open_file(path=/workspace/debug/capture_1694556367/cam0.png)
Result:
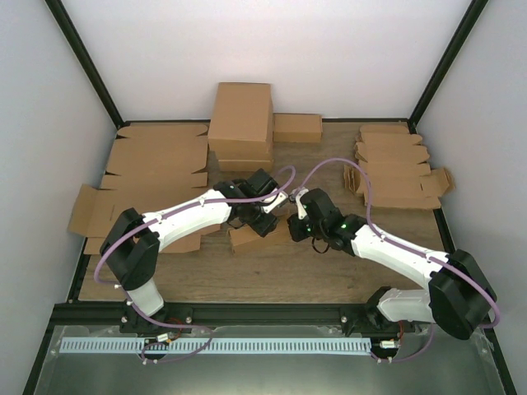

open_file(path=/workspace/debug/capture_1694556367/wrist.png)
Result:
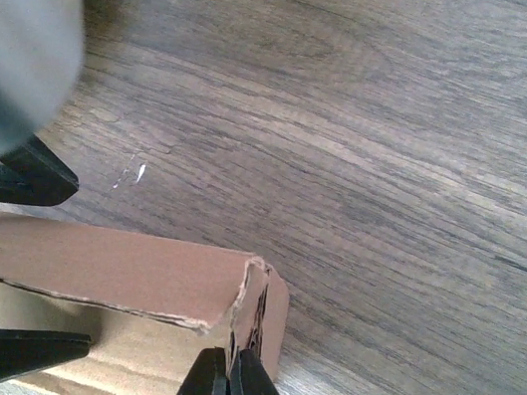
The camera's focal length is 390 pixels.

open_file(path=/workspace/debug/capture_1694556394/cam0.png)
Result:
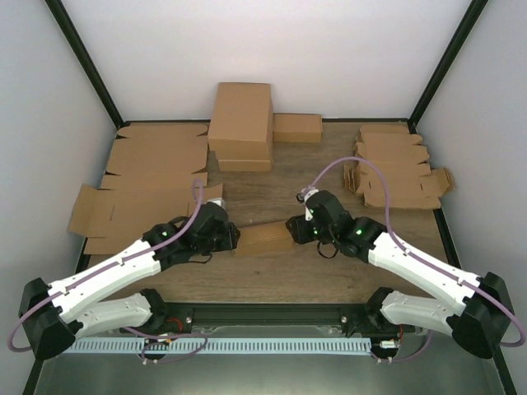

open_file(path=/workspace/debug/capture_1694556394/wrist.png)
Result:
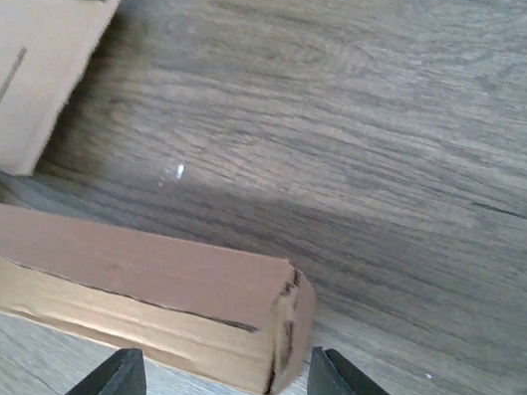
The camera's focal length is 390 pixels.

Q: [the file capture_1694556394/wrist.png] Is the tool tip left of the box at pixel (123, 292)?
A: no
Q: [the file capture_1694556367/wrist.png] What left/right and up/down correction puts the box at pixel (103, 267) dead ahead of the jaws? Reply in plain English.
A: Go 3.1cm left and 2.2cm up.
